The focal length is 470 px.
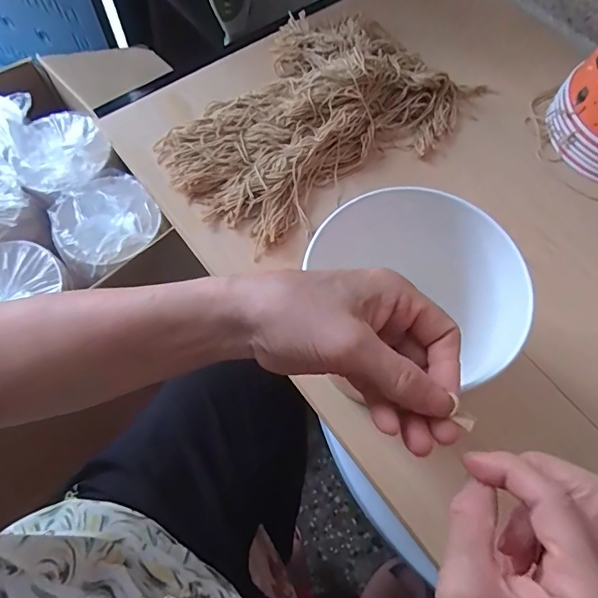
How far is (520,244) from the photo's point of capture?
20.85 inches

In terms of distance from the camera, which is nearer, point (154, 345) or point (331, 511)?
point (154, 345)

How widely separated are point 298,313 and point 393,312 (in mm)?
56

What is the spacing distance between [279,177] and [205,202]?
0.281 ft

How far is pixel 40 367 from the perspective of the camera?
11.66 inches

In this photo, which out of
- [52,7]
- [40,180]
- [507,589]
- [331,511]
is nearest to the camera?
[507,589]

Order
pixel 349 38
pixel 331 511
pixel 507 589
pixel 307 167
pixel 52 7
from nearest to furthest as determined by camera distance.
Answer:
pixel 507 589 < pixel 307 167 < pixel 349 38 < pixel 331 511 < pixel 52 7

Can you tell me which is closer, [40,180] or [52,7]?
[40,180]

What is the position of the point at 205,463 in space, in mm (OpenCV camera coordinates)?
(-101, 178, 511)

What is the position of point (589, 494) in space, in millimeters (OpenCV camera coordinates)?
(143, 97, 233)

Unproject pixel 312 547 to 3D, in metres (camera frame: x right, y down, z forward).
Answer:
(0.028, 0.510, 0.970)

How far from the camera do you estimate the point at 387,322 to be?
0.265 m

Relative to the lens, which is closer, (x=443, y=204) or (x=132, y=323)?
(x=132, y=323)

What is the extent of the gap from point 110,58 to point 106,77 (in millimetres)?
48

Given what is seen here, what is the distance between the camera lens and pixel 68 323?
293 mm

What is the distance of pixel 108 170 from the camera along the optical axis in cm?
78.8

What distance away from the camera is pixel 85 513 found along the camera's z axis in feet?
1.455

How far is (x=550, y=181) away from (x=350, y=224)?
343 mm

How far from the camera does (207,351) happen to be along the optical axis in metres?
0.286

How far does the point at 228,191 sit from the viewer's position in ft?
1.700

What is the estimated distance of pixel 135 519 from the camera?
446 millimetres

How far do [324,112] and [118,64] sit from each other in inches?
27.66

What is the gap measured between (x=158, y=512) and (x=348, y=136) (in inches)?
17.83
